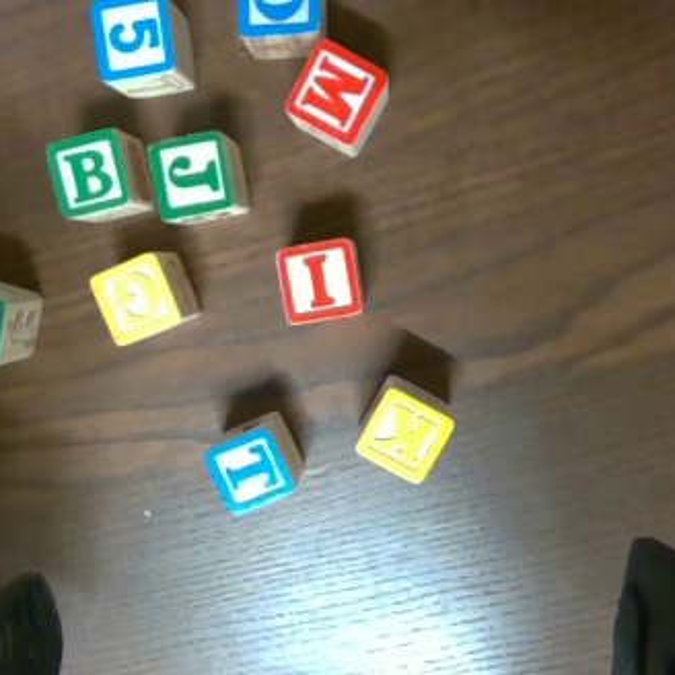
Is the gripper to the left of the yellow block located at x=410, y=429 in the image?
Yep

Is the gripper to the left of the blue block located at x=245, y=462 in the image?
Nope

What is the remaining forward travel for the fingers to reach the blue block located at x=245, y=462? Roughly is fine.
0.16 m ahead.

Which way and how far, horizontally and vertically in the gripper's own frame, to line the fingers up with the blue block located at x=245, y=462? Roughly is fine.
In the end effector's frame, pointing the fingers straight at the blue block located at x=245, y=462 calls for a shift of 0.03 m left and 0.08 m down.

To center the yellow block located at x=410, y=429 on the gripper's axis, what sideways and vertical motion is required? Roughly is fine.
Move the gripper 0.04 m right and 0.06 m down.

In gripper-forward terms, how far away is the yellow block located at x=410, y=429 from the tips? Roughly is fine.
Around 0.16 m to go.

